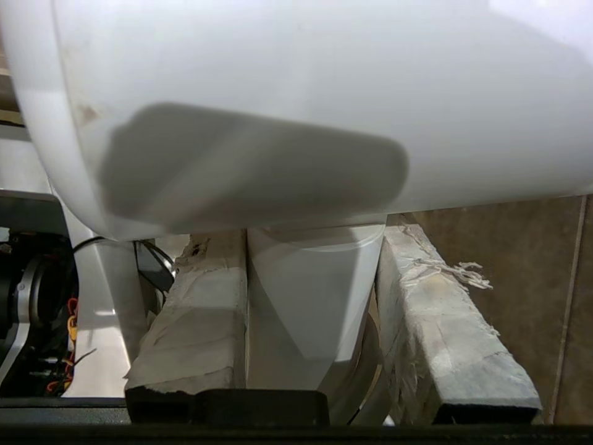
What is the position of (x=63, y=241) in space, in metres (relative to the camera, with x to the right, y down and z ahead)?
(-0.337, 0.027, 0.550)

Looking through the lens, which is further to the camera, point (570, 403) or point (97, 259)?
point (97, 259)

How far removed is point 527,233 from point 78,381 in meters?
0.615

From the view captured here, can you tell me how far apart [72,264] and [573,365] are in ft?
2.005

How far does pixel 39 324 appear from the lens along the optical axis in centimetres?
55.2

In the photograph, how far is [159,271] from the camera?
0.588 m

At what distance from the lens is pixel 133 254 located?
566 mm

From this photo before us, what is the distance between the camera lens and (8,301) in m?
0.536

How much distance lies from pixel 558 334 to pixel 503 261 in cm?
9.4

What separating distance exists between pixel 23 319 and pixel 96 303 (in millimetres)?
107

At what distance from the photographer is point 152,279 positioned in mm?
584

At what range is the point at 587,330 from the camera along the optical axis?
365mm

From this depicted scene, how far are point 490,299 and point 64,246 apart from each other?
57.5cm

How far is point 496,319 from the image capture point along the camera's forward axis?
0.465 m

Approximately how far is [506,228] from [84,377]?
59.5cm

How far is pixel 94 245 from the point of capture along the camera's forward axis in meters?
0.530

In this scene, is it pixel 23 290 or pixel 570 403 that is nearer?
pixel 570 403

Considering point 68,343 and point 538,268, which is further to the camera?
point 68,343

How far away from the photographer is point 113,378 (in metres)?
0.562

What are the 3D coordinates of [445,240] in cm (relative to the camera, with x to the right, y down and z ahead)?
(20.7, 2.4, 56.3)

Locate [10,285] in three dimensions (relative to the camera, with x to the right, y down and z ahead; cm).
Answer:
(-40.6, 9.0, 53.5)
